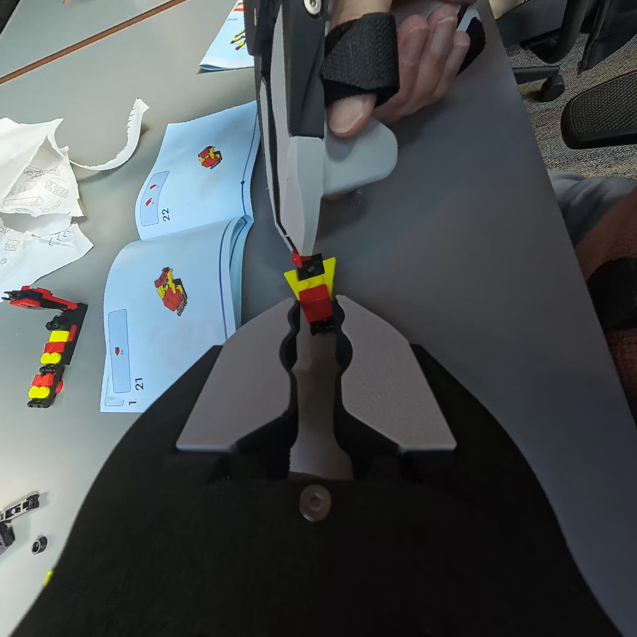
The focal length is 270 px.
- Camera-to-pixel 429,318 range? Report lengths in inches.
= 5.6
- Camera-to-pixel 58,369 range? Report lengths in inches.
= 7.7
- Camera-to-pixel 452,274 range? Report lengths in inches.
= 5.8
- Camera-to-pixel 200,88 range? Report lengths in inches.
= 10.6
